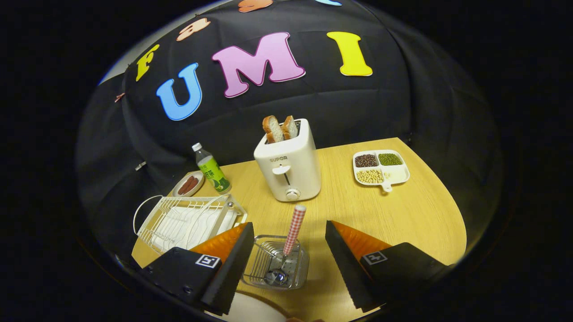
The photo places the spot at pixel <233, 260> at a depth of 73 mm.
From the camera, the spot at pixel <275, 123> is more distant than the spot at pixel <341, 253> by 285 mm.
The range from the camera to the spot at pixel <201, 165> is 397 mm.
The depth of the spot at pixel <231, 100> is 527 mm.
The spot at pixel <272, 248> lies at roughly 217 mm from the camera.
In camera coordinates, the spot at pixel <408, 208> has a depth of 231 mm.
